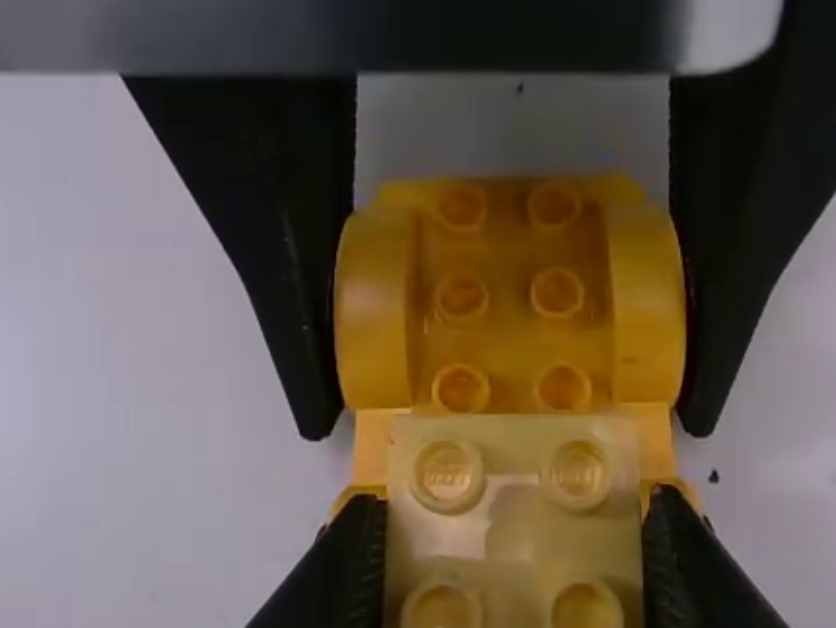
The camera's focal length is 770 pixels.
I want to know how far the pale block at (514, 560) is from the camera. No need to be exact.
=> 0.09 m
